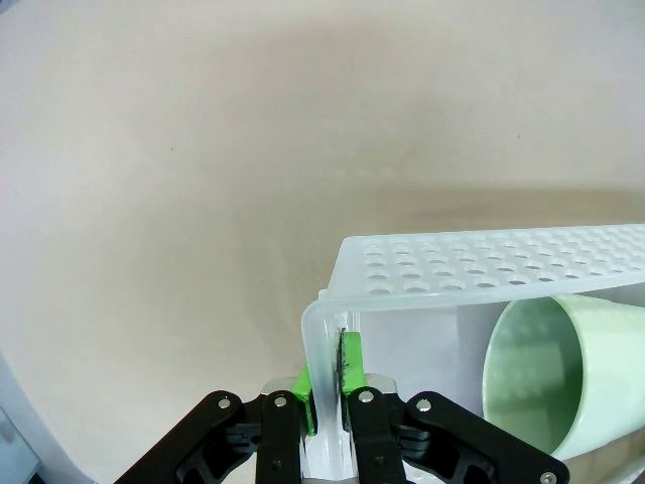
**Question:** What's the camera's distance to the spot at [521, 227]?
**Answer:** 17.2 centimetres.

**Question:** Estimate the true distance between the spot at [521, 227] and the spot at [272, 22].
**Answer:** 16.2 centimetres.

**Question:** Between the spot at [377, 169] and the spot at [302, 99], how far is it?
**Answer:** 5.0 centimetres.

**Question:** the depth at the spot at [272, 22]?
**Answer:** 15.2 centimetres.

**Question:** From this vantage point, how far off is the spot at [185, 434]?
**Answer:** 8.3 centimetres.

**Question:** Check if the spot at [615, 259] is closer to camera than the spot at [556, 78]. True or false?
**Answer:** True.

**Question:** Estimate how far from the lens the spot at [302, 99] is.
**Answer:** 16.5 centimetres.

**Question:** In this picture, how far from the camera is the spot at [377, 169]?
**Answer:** 17.3 centimetres.

